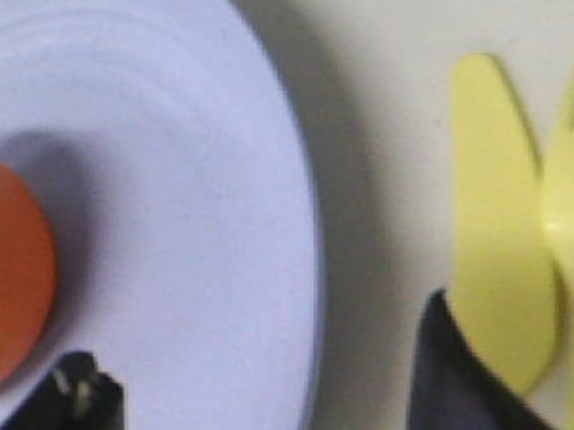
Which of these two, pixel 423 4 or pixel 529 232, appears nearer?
pixel 529 232

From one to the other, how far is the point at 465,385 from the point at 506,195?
0.103m

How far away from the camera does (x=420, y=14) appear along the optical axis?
22.2cm

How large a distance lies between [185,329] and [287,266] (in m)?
0.033

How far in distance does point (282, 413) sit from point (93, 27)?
131mm

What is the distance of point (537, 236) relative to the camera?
19.3cm

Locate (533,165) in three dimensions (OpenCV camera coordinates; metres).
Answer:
(0.051, -0.011, 0.196)

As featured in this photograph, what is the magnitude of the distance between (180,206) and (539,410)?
103 mm

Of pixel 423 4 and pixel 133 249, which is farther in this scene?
pixel 133 249

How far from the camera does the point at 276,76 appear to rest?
0.716ft

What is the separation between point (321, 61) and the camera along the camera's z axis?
0.760 feet

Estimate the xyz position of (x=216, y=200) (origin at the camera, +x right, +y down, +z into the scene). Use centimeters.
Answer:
(-1.8, -0.4, 23.8)

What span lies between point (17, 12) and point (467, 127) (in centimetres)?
15.7

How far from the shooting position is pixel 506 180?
7.82 inches

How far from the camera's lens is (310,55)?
0.234 m

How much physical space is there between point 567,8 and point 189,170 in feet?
0.332

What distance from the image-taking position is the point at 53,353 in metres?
0.251

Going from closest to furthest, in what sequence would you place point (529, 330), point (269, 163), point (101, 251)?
point (529, 330) < point (269, 163) < point (101, 251)

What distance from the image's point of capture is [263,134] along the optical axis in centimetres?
23.4

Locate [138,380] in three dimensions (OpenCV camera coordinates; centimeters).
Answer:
(-3.8, 4.2, 23.7)

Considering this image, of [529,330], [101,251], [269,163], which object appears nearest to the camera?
[529,330]

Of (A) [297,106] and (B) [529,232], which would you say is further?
(A) [297,106]

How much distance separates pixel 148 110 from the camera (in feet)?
0.840
